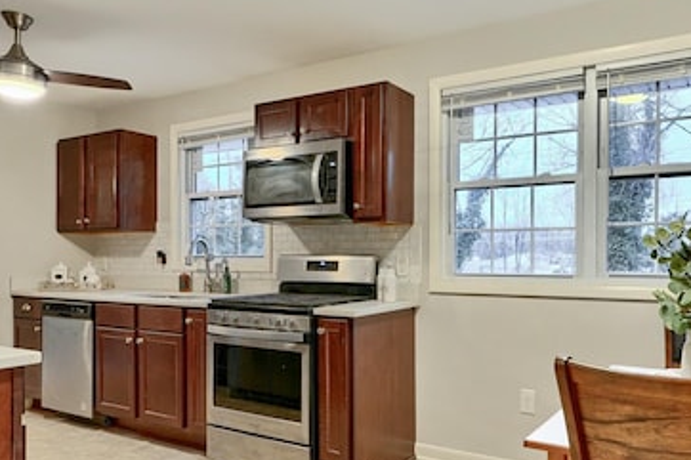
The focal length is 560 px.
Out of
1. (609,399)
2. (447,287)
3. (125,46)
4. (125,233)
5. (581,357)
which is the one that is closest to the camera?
(609,399)

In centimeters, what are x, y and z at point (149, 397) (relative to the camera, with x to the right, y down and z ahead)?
(-121, 108, 370)

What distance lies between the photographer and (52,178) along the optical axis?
16.8 feet

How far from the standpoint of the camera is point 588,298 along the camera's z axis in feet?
8.90

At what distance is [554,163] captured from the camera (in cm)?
295

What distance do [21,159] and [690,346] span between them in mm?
5022

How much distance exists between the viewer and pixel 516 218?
3.07 m

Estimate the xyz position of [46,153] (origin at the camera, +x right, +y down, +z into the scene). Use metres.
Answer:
(-2.41, -0.60, 5.10)

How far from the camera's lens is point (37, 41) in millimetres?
3811

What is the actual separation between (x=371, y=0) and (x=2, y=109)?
11.0ft

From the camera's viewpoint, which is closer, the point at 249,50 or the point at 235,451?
the point at 235,451

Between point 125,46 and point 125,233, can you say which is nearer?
point 125,46

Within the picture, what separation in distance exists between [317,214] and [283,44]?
1108 mm

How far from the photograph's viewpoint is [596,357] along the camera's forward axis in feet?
8.73

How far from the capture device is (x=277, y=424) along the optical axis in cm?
301

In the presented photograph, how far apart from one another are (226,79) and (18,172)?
1896 millimetres

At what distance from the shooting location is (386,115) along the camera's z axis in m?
3.21

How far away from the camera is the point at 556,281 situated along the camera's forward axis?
286 centimetres

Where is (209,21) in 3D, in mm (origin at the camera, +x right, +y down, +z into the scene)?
(-731, -1147, 3366)

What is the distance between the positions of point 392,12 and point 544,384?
2.16 m

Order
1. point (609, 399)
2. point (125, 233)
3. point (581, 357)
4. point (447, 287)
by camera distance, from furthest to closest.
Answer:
1. point (125, 233)
2. point (447, 287)
3. point (581, 357)
4. point (609, 399)

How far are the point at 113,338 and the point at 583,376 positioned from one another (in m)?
3.52

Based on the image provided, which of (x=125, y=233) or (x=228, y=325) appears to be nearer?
(x=228, y=325)
